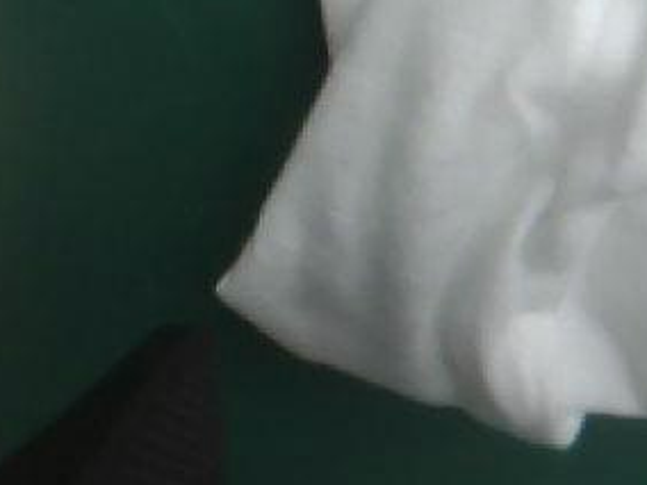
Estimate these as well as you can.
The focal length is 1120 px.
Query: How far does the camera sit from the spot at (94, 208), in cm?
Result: 17.9 cm, roughly.
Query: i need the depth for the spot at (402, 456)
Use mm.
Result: Roughly 191 mm.
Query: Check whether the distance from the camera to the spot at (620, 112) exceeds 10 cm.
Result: yes
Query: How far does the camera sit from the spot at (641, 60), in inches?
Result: Close to 5.2 in.
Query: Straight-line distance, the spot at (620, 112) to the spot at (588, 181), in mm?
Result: It's about 11 mm.
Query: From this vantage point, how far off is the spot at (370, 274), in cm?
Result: Estimated at 16.0 cm.
